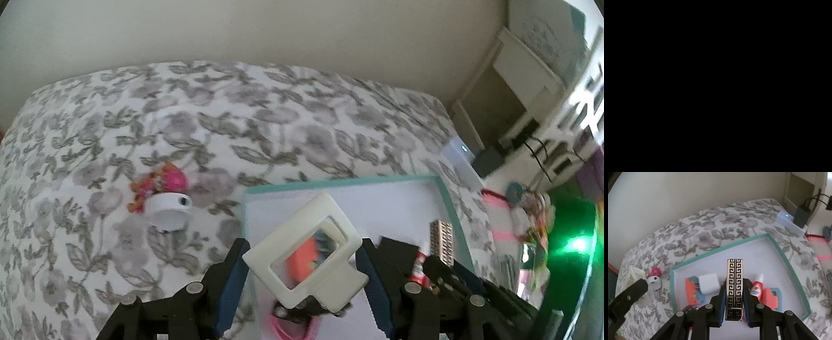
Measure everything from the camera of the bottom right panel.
How broad is the black-and-silver patterned bar at (734, 275) (cm)? Roughly is fine. 2
